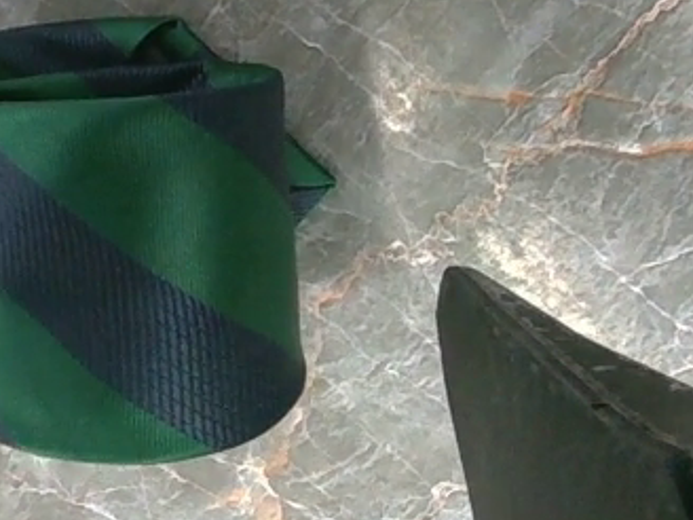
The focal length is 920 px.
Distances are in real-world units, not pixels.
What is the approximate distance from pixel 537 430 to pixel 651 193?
8.4cm

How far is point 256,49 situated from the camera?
0.185 metres

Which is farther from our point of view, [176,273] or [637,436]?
[176,273]

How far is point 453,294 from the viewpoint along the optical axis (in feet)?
0.481

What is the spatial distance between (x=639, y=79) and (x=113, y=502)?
0.560ft

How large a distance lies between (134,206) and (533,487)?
0.069m

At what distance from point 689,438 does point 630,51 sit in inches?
3.90

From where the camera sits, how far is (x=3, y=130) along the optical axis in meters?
0.133

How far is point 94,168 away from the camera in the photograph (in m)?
0.135

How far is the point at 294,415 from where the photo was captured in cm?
22.2

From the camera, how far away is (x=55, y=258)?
14.0cm

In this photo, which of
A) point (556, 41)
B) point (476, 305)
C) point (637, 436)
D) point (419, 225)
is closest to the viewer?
point (637, 436)

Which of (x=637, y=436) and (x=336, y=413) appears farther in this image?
(x=336, y=413)

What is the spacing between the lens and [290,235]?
0.535ft

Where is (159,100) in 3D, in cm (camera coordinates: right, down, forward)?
(-2.8, -2.4, 13.4)

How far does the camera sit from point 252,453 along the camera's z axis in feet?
0.752

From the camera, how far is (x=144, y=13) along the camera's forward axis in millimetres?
187

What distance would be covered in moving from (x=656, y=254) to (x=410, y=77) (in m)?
0.058

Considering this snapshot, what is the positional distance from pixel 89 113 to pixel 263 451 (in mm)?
120

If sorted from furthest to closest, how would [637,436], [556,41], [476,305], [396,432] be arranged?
[396,432], [556,41], [476,305], [637,436]

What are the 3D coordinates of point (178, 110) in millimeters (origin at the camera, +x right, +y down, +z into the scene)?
(-26, -23, 136)

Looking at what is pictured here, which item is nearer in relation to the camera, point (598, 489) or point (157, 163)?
point (598, 489)

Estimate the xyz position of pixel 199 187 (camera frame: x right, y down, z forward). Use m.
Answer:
(-0.023, -0.011, 0.141)
